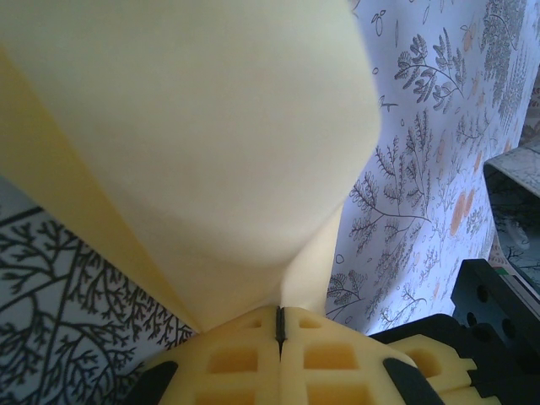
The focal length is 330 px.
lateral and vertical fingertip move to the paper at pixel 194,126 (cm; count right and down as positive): (-1.7, -5.8)
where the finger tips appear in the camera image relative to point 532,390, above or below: above
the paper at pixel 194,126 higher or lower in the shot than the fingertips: higher
